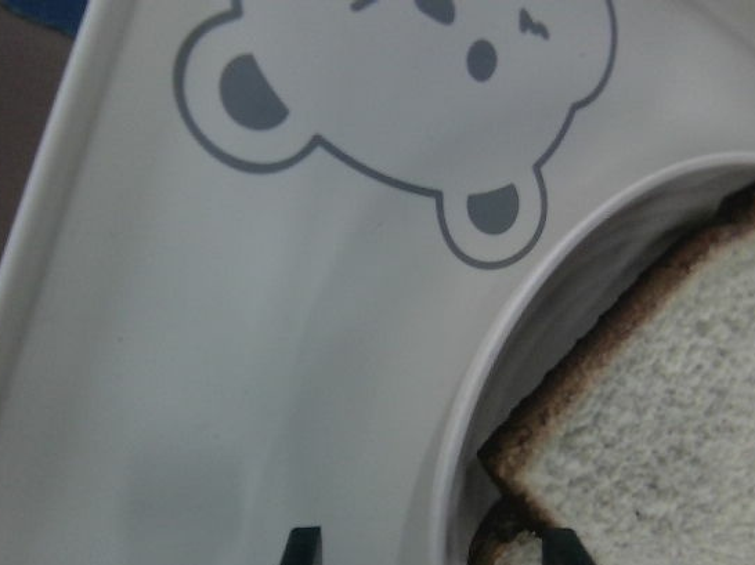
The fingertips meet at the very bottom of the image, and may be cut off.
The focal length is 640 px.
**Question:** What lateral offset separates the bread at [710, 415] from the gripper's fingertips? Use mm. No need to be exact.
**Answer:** 72 millimeters right.

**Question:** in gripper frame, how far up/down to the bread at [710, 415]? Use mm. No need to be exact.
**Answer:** 36 millimeters up.

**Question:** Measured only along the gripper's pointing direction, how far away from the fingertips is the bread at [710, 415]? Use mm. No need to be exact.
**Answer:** 9 millimeters.

